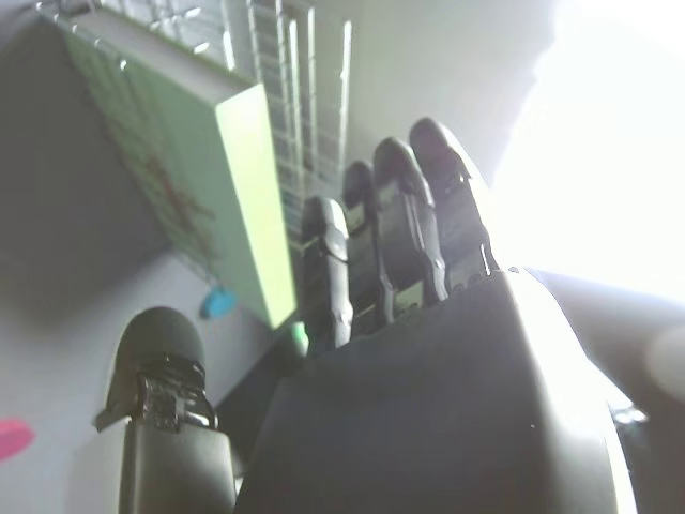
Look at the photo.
The camera sees the spot at (x=73, y=141) at a depth of 26 centimeters.
The direct distance between the spot at (x=413, y=65) and the spot at (x=605, y=46) works out to 18 centimeters.
Along the camera's viewing axis, the spot at (x=413, y=65) is 37 centimeters out.
The spot at (x=183, y=125) and the spot at (x=572, y=144) are 38 centimeters apart.
